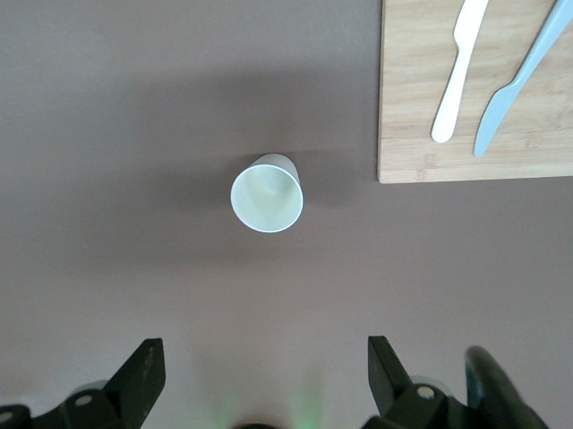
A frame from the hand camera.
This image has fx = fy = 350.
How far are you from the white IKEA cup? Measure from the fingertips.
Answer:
0.293 m.
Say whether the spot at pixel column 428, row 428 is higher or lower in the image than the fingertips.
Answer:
Lower.
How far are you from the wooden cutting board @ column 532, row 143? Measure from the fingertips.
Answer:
0.390 m.
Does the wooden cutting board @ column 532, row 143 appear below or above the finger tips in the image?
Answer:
Above.
